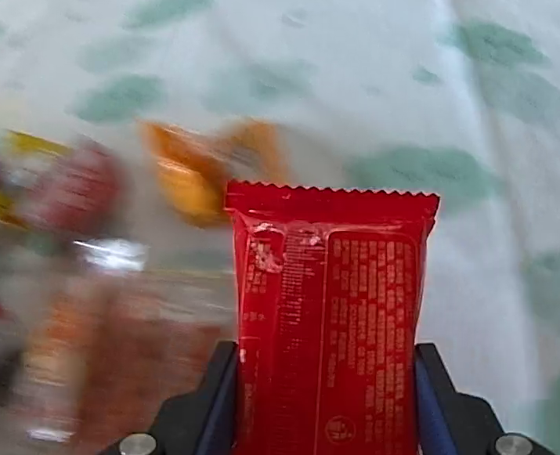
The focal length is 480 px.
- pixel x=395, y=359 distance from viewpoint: 4.3 inches
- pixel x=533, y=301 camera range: 7.0 inches
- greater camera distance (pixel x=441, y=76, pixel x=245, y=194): Pixel x=441, y=76
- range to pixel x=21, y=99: 12.5 inches
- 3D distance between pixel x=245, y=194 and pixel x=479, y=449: 3.4 inches
